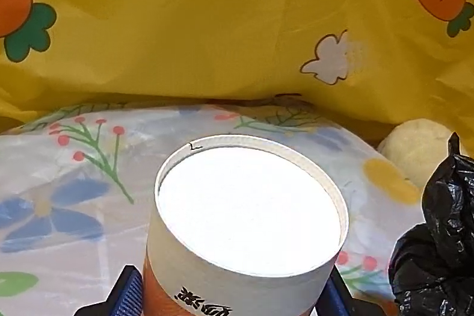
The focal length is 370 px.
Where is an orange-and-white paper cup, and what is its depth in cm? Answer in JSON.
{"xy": [248, 223], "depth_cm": 9.0}
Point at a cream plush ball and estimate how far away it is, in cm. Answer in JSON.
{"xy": [415, 144], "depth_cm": 41.1}
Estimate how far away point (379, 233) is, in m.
0.286
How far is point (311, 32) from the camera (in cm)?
31.0
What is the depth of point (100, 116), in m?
0.344
